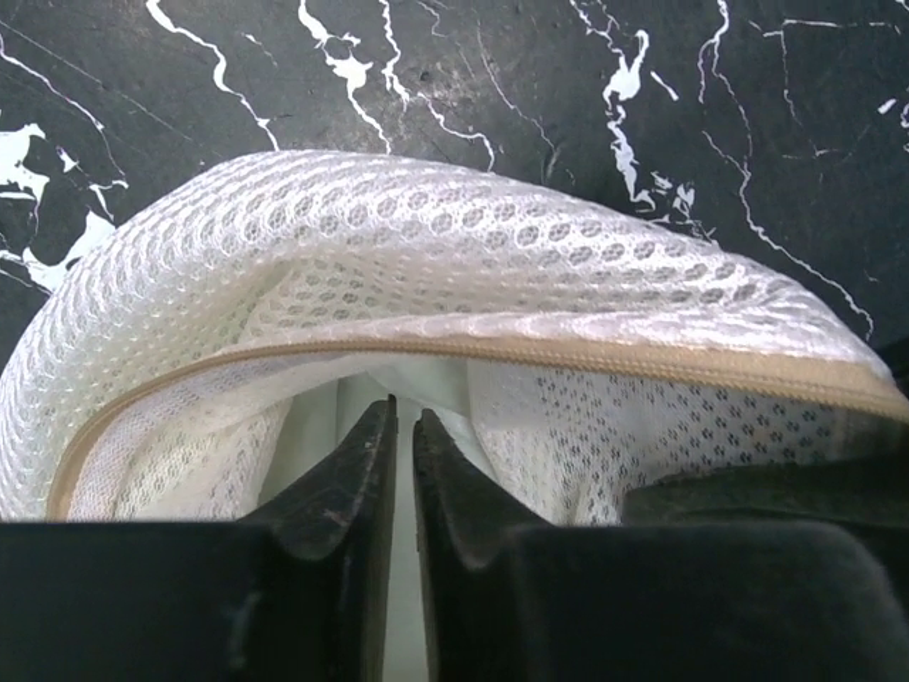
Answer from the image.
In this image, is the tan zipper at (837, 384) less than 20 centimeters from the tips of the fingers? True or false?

true

